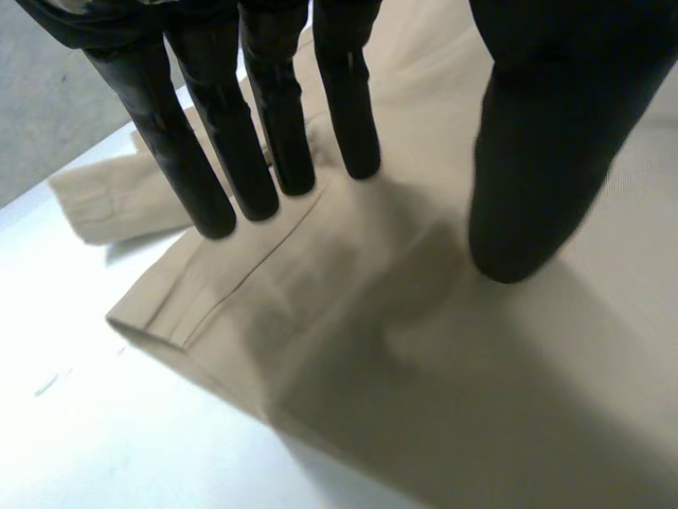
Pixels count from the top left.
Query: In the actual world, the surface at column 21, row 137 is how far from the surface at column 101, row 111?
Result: ~12.0 cm.
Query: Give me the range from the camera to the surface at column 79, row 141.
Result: ~67.7 cm.
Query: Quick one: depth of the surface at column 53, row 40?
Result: ~61.2 cm.
